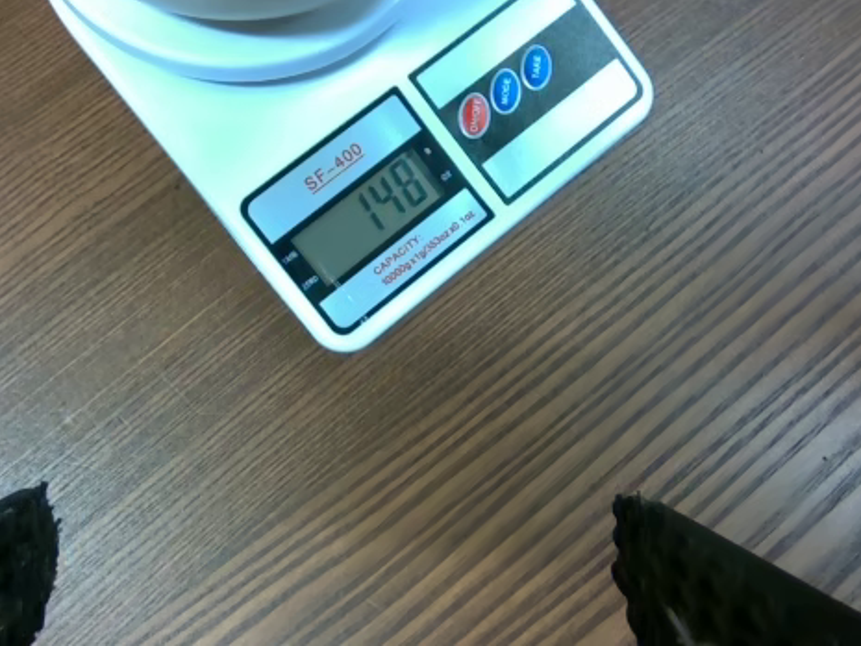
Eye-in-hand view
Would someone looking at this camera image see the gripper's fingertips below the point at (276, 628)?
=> no
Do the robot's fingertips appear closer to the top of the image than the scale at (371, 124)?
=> no
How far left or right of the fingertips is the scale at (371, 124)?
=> 0.007 m to the right
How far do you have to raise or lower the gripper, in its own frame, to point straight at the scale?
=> 0.041 m up
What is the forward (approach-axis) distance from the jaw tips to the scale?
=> around 0.137 m
